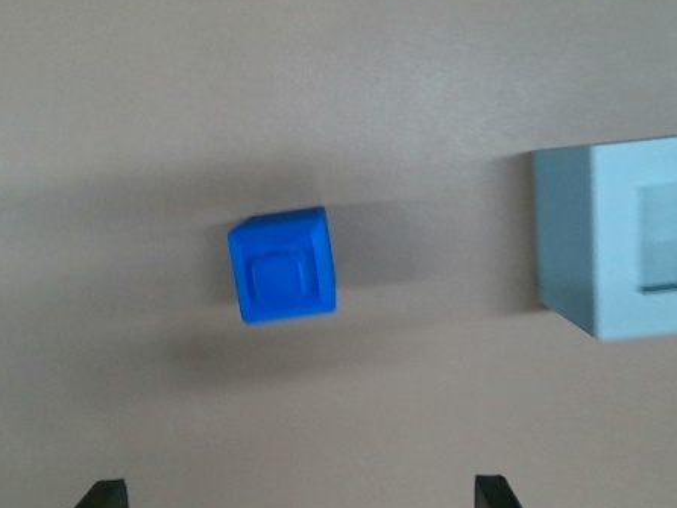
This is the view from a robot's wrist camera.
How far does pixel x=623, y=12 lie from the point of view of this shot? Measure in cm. About 32.3 cm
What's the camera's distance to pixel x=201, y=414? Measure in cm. About 35.5 cm
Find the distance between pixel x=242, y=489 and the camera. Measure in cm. About 36.2 cm
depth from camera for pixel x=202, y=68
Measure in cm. About 32.6 cm
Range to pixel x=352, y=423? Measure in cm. About 35.6 cm
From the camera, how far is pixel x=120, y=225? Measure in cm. About 33.8 cm
